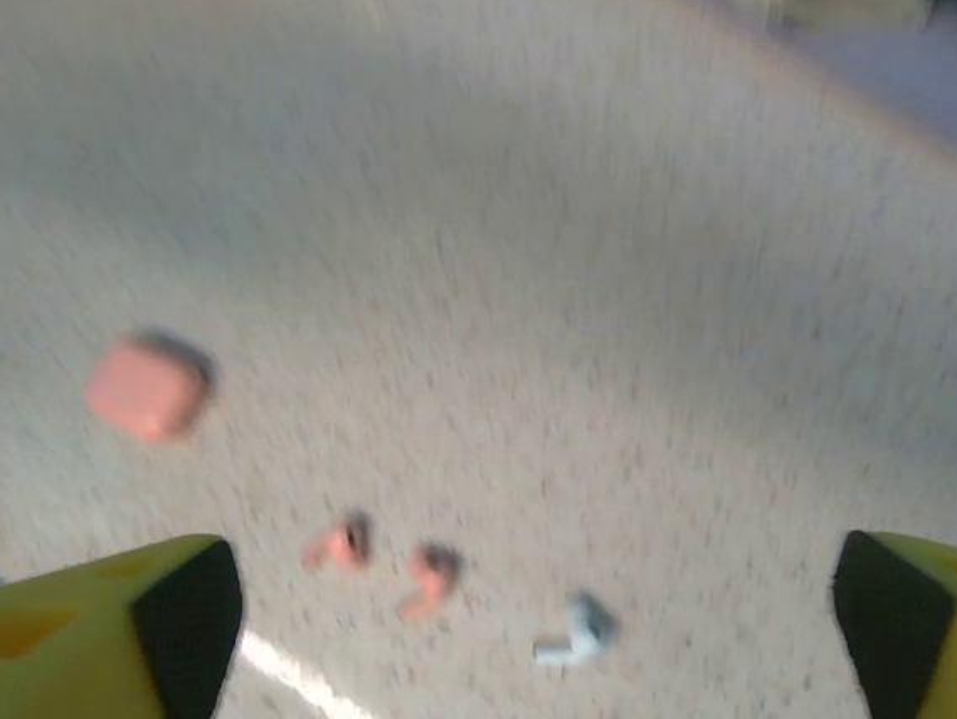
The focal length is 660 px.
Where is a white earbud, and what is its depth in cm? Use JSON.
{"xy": [576, 630], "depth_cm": 27.1}
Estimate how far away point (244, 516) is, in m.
0.316
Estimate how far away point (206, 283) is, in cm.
36.3
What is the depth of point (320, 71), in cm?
39.7
